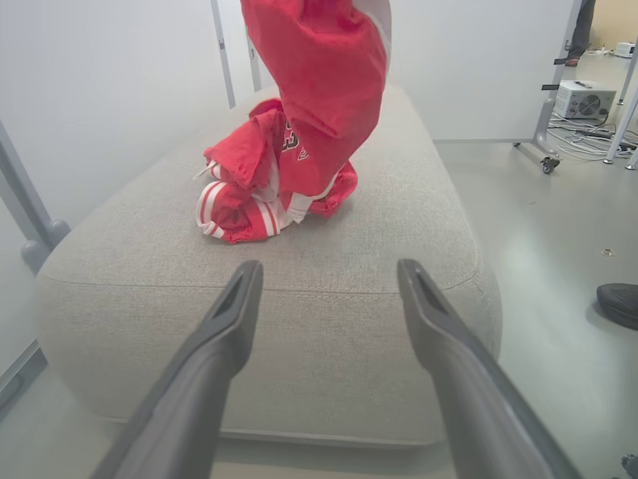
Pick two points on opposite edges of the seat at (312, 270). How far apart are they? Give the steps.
Physical size ≈ 49.7 cm
Edges: (35, 300), (482, 252)
Size in pixels = √((482 - 35)² + (300 - 252)²) = 450 px
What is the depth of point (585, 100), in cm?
181.8
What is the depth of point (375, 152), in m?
0.532
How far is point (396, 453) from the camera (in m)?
0.496
